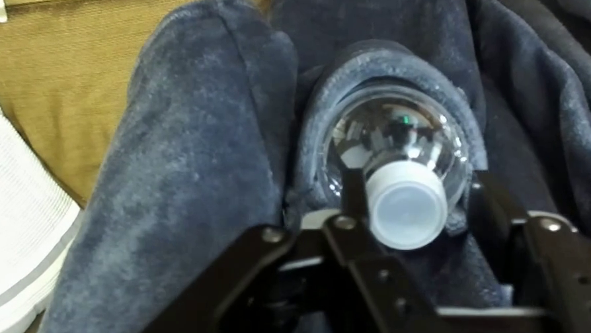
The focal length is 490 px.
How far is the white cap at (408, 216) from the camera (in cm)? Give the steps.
Physical size ~ 3.0 cm
Endpoints: (403, 160), (412, 249)
Size in the image = sqrt((412 - 403)**2 + (249 - 160)**2) = 89 px
Distance = focal length * physical size / size in the image = 490 * 3.0 / 89 = 16.5 cm
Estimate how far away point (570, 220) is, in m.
0.282
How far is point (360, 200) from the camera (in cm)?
14.3
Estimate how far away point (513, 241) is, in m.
0.133
